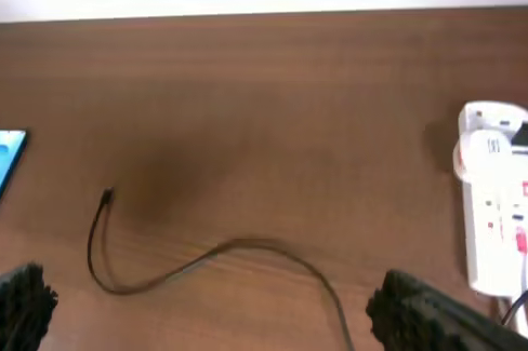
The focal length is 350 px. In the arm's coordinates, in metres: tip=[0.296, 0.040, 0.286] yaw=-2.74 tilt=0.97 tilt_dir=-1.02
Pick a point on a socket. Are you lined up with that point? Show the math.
Socket: at (505, 221)
Going straight down, the gripper lands at: (279, 339)
Error right in the picture ≈ 0.224 m
Error up in the picture ≈ 0.097 m
Picture right, in the arm's axes = (cos(yaw), sin(yaw)) = (cos(-2.74), sin(-2.74)) = (-0.920, -0.391)
Picture up, in the arm's axes = (-sin(yaw), cos(yaw)) = (0.391, -0.920)
Move = error right × picture right + error up × picture up = 0.224 × (-0.920, -0.391) + 0.097 × (0.391, -0.920) = (-0.168, -0.177) m
Target = tip + move = (0.296, 0.040) + (-0.168, -0.177) = (0.128, -0.137) m
Distance to move = √((-0.168)² + (-0.177)²) = 0.244 m
Lined up (within 0.02 m)? 0.244 ≥ 0.02, so no
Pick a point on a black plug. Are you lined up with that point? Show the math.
Black plug: at (526, 133)
Going straight down, the gripper lands at: (279, 339)
Error right in the picture ≈ 0.244 m
Error up in the picture ≈ 0.165 m
Picture right, in the arm's axes = (cos(yaw), sin(yaw)) = (cos(-2.74), sin(-2.74)) = (-0.920, -0.391)
Picture up, in the arm's axes = (-sin(yaw), cos(yaw)) = (0.391, -0.920)
Move = error right × picture right + error up × picture up = 0.244 × (-0.920, -0.391) + 0.165 × (0.391, -0.920) = (-0.160, -0.247) m
Target = tip + move = (0.296, 0.040) + (-0.160, -0.247) = (0.136, -0.207) m
Distance to move = √((-0.160)² + (-0.247)²) = 0.294 m
Lined up (within 0.02 m)? 0.294 ≥ 0.02, so no
